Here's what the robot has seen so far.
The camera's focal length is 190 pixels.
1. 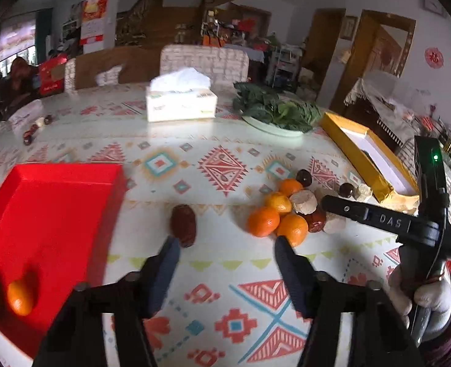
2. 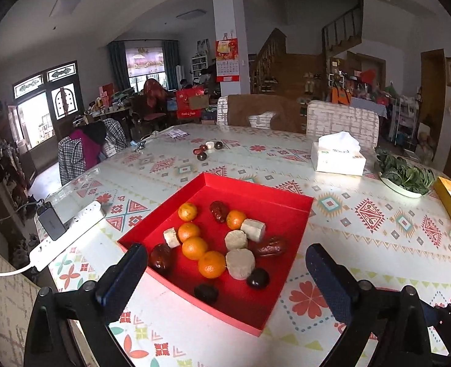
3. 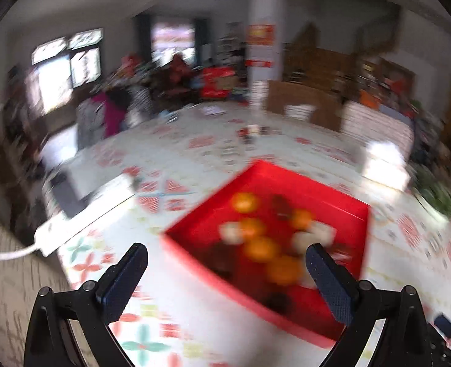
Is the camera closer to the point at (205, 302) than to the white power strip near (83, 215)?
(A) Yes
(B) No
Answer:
(A)
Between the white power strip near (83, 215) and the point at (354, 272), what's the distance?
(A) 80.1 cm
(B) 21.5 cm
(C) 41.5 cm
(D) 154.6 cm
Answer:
(C)
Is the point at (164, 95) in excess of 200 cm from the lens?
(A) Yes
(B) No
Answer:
(A)
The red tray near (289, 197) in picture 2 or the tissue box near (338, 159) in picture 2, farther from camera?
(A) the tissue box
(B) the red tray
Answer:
(A)
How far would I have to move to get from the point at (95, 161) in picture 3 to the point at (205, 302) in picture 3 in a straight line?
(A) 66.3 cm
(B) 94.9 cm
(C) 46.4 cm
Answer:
(C)
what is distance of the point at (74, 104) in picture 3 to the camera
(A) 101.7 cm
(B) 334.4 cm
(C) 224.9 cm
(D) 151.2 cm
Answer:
(B)
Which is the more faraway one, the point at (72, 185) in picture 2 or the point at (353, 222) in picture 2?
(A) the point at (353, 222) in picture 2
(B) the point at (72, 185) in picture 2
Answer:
(B)
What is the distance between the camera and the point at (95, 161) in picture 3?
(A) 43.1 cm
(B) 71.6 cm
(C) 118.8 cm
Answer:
(A)
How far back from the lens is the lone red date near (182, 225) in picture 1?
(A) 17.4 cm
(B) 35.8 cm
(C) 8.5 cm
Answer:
(A)
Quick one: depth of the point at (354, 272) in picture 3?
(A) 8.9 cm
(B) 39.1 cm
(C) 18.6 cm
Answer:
(C)
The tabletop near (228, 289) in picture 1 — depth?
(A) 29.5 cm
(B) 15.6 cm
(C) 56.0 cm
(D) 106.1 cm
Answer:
(B)
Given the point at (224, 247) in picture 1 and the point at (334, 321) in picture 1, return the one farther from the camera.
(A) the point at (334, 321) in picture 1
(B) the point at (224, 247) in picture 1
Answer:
(B)
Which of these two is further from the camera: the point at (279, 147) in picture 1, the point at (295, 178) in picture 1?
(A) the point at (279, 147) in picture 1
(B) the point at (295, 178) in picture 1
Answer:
(A)
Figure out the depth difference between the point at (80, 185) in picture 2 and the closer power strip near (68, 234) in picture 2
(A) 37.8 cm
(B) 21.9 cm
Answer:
(B)
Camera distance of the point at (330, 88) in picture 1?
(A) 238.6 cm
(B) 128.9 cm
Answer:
(A)
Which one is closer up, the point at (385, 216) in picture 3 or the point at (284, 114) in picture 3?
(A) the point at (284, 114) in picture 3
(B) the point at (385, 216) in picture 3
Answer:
(B)
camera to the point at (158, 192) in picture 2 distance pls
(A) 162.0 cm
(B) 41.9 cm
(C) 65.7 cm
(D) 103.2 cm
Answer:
(B)
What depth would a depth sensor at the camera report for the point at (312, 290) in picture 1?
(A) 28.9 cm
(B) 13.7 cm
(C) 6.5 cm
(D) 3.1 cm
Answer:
(C)
